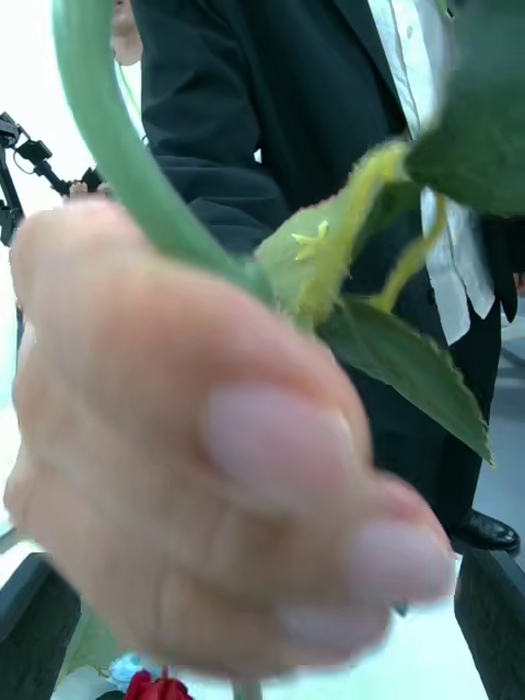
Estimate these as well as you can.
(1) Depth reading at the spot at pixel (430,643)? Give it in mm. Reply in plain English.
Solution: The depth is 386 mm.
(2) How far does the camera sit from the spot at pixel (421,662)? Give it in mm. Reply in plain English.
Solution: It's about 376 mm away.
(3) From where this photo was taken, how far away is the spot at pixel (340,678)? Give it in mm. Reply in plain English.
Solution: Roughly 378 mm from the viewpoint.
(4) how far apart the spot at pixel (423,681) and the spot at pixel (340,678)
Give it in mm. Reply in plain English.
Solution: About 70 mm.
